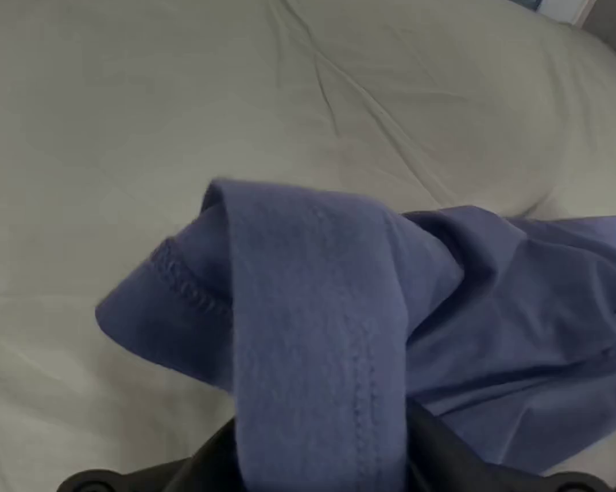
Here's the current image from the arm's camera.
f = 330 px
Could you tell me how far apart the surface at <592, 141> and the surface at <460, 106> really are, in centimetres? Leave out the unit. 21.7
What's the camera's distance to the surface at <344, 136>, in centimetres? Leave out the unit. 21.8
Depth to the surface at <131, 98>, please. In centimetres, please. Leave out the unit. 21.5
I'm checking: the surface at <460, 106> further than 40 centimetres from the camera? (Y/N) N.
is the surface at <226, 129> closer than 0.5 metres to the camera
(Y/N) Y.
